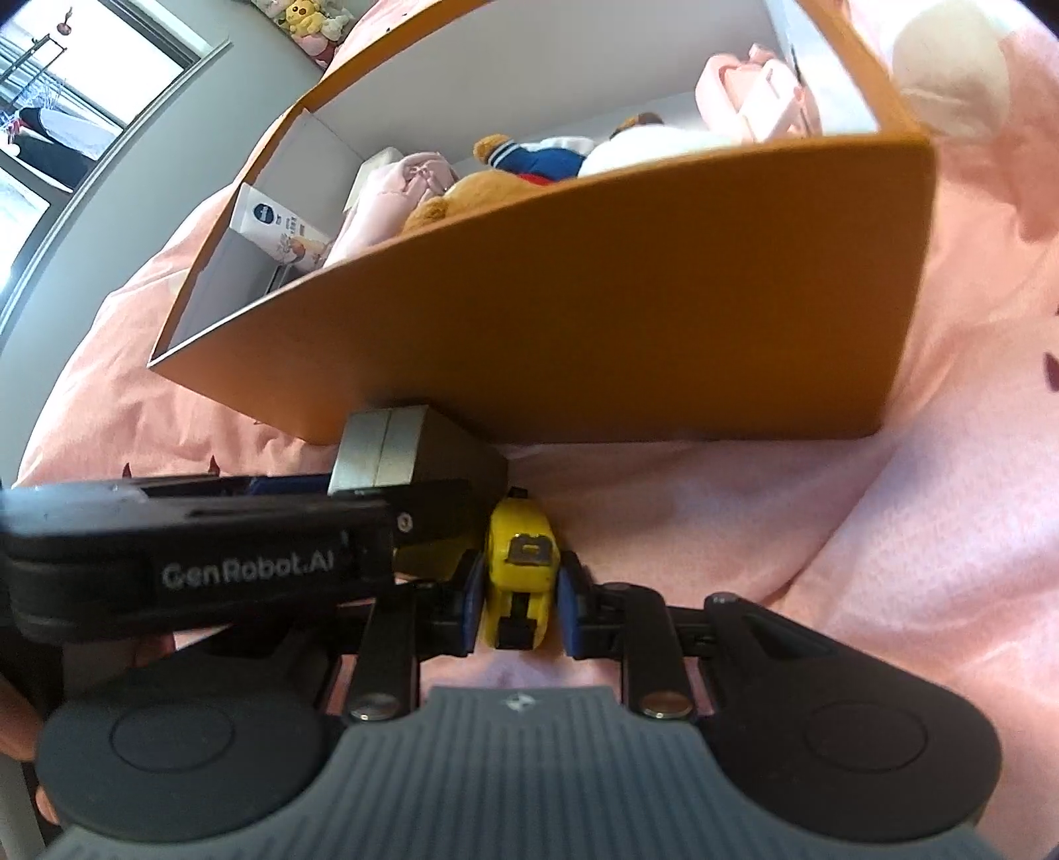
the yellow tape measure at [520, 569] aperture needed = 1.8 centimeters
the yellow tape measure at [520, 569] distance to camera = 12.0 centimeters
